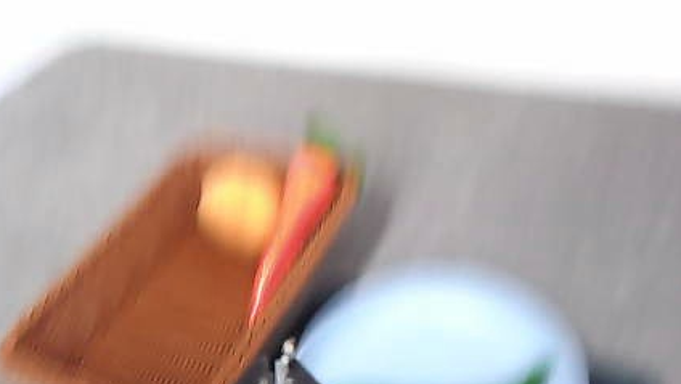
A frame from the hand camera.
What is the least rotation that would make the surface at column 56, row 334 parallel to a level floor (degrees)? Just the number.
81

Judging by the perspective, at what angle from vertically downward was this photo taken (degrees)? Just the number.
51

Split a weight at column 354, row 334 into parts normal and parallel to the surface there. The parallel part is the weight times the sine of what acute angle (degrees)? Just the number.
31

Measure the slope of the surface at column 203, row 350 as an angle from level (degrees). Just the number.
1

